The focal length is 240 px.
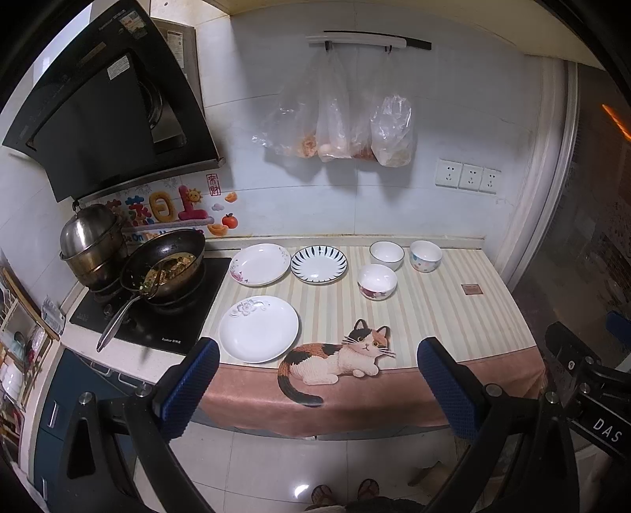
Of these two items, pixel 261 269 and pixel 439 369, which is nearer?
pixel 439 369

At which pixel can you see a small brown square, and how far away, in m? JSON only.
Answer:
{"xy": [471, 289], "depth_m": 0.686}

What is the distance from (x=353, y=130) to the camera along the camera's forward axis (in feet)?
1.82

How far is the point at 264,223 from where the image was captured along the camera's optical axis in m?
0.84

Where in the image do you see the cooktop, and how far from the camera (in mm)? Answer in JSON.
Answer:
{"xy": [158, 320], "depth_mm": 623}

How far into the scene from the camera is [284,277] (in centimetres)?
76.0

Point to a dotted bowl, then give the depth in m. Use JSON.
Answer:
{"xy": [425, 255], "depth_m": 0.762}

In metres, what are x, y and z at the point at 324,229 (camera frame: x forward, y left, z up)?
(0.849, -0.022, 0.133)

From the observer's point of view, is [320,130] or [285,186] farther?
[285,186]

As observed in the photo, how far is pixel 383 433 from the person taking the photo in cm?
85.6

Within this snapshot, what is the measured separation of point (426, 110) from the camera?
0.54m

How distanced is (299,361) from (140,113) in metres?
0.70

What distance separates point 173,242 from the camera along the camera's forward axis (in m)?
0.74

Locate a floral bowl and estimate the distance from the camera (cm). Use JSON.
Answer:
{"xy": [377, 281], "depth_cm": 70.0}

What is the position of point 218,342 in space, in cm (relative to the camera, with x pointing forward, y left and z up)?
(58.0, 26.3, -19.7)

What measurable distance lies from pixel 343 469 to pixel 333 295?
3.009 feet

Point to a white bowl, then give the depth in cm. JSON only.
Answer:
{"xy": [387, 255], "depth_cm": 75.3}

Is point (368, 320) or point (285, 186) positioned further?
point (285, 186)

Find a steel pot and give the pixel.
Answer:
(91, 241)

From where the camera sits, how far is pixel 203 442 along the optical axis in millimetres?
946

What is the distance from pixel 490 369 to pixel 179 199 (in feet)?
3.69

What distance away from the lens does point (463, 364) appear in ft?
1.64

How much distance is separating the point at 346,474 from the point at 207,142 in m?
1.43
